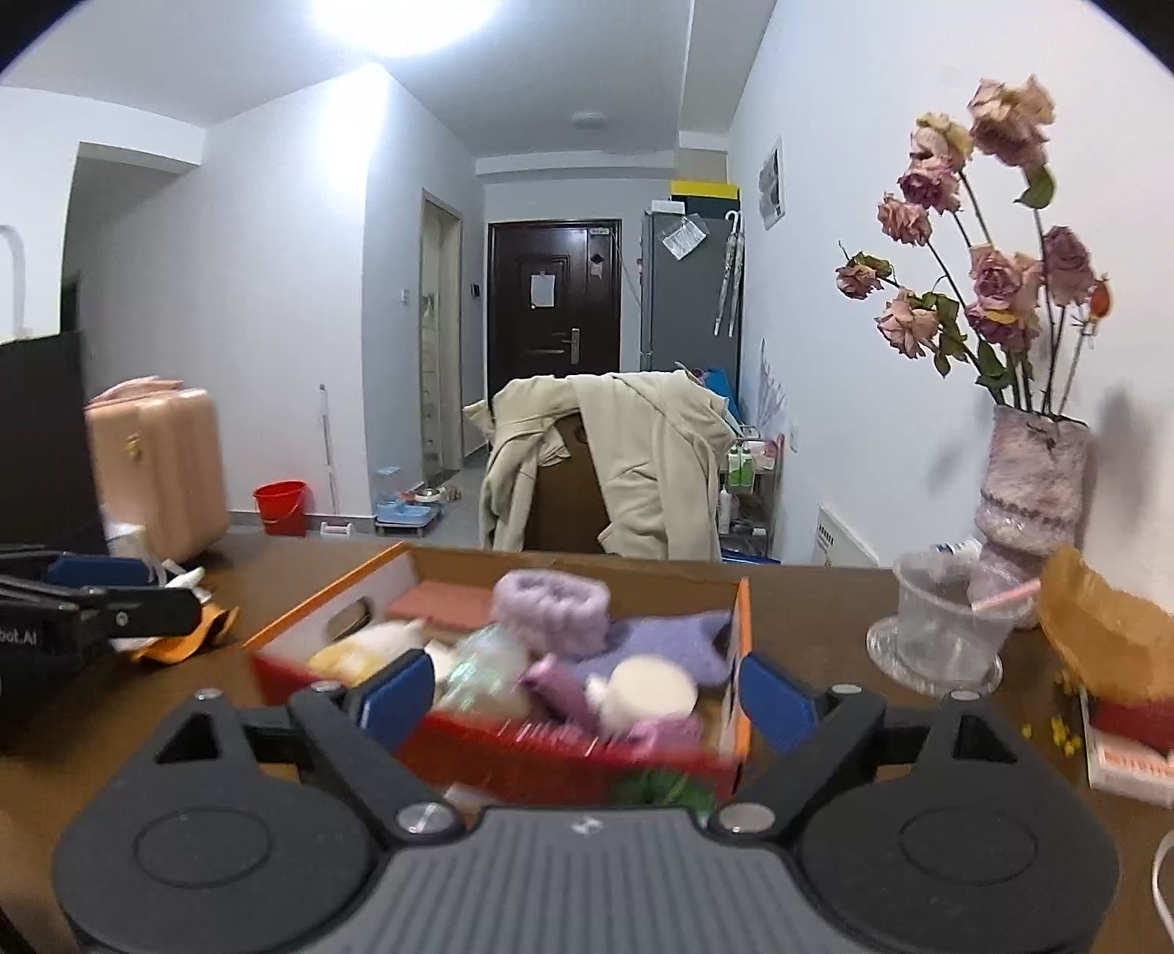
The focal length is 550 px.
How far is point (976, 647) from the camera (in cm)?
37.6
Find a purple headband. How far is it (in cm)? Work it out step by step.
Pixel: (551, 597)
Edges: (491, 605), (611, 621)
Apparent span = sqrt((611 - 491)^2 + (621 - 605)^2) = 121 px
Real span: about 9.8 cm
Distance from the camera = focal length * real span / apparent span = 550 * 9.8 / 121 = 44.5 cm
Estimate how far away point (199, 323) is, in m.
2.533
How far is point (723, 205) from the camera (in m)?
2.642
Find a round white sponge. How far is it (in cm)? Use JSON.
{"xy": [653, 690], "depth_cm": 35.1}
